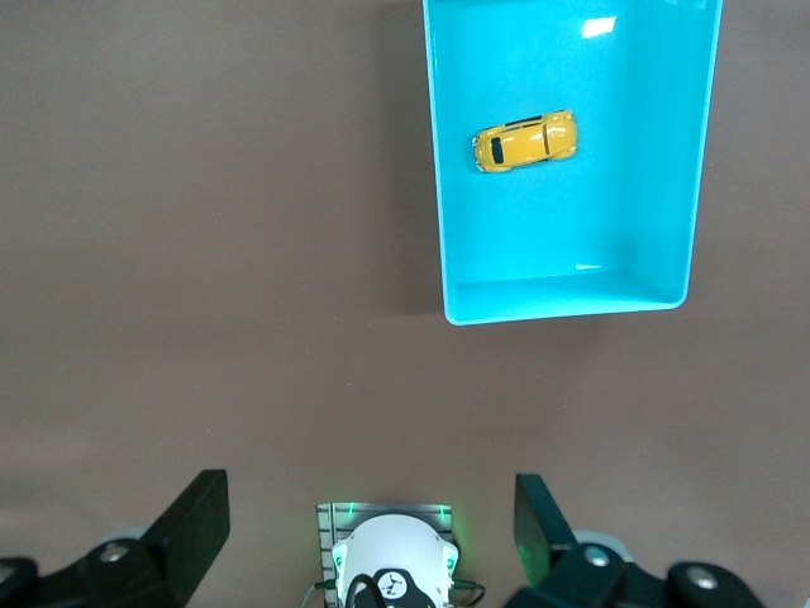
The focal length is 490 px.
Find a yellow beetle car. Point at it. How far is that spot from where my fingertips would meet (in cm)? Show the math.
Where the fingertips would meet: at (375, 484), depth ≈ 16.4 cm
Yellow beetle car: at (508, 146), depth ≈ 49.7 cm
Forward = object depth − fingertip depth = 49.7 − 16.4 = 33.3 cm
Right of the fingertips ≈ 11.3 cm
Down from the fingertips ≈ -22.2 cm
Straight-line distance = √(forward² + right² + down²) = √(33.3² + 11.3² + (-22.2)²) = 41.6 cm
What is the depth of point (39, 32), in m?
0.500
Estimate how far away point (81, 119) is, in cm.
52.9
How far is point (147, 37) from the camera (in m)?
0.500
